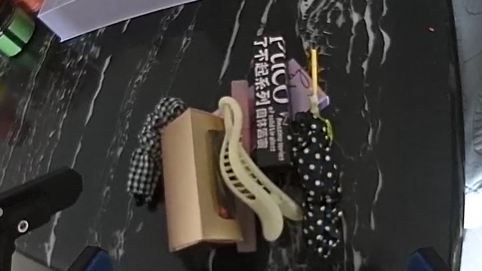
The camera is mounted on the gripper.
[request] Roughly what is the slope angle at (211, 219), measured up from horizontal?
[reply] Approximately 56 degrees
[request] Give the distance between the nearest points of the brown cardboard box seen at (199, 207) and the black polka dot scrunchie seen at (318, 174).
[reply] Approximately 4.4 centimeters
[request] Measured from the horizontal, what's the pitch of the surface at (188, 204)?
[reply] Approximately 28 degrees
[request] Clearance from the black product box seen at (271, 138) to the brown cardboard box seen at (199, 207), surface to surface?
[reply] Approximately 2.3 centimeters
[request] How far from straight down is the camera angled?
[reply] Approximately 29 degrees
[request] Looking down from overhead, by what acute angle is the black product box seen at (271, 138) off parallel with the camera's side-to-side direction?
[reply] Approximately 89 degrees
